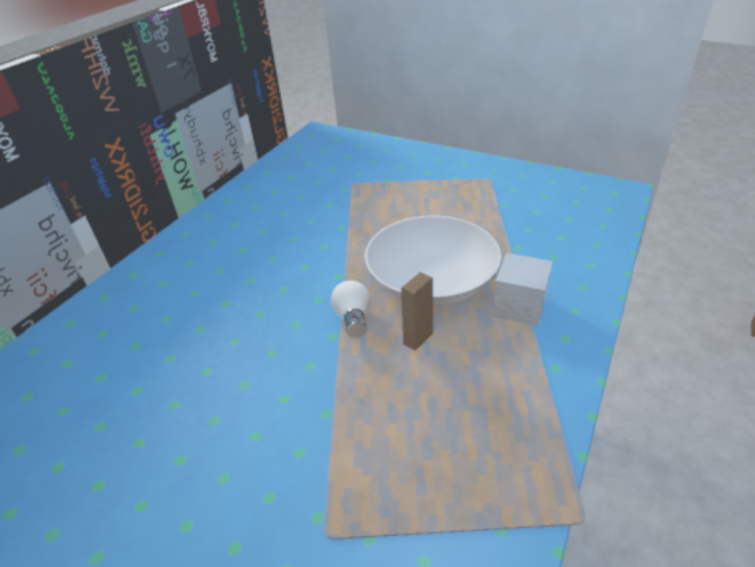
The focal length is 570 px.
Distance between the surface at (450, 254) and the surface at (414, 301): 0.203 metres
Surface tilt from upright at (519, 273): 90 deg
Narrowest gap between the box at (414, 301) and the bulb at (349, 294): 0.043 metres
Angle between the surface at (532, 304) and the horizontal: 90 deg
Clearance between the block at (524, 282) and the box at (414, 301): 0.083 metres
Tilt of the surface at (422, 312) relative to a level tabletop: 90 deg
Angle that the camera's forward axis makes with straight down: 51 deg
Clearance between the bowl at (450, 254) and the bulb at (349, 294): 0.015 metres
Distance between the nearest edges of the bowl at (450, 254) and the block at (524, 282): 0.005 metres
